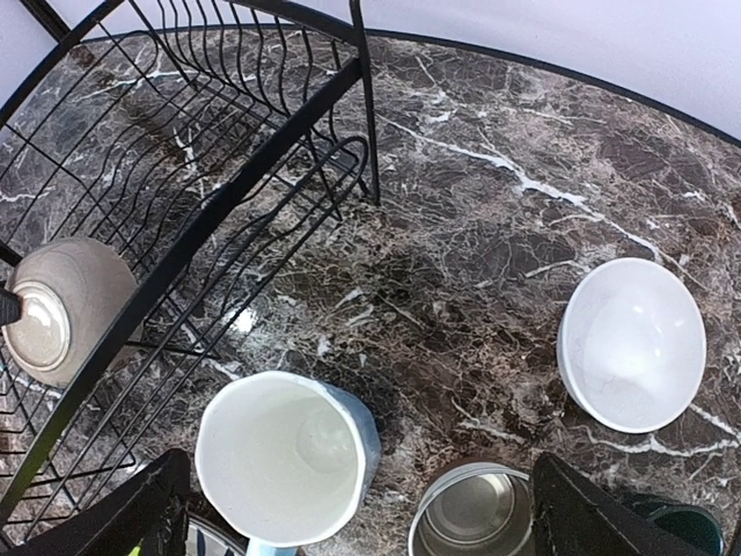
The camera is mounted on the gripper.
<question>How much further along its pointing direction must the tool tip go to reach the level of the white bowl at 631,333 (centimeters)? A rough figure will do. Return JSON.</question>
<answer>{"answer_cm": 14}</answer>
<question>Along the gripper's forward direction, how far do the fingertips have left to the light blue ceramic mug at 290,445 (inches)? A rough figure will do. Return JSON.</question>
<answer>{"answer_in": 5}</answer>
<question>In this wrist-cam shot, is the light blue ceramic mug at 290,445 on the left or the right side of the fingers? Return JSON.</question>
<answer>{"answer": "left"}</answer>
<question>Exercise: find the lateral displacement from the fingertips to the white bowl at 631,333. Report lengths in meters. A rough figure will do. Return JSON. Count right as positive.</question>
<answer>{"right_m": 0.20}</answer>
